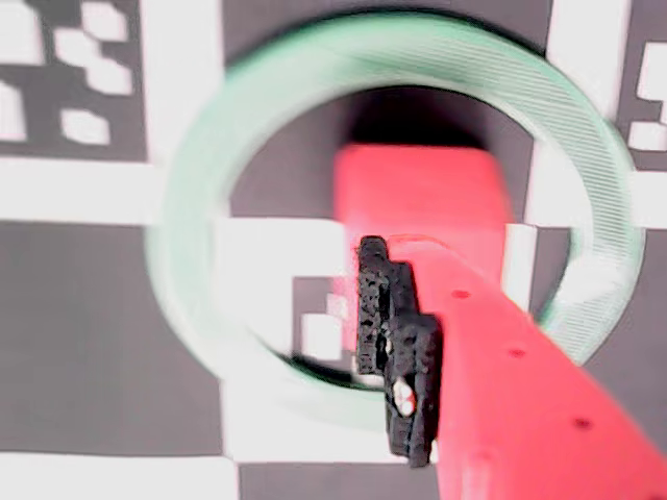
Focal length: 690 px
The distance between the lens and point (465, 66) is 13.9 cm.
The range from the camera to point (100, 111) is 14.0 cm.
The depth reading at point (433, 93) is 14.3 cm.
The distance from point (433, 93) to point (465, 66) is 0.9 cm.
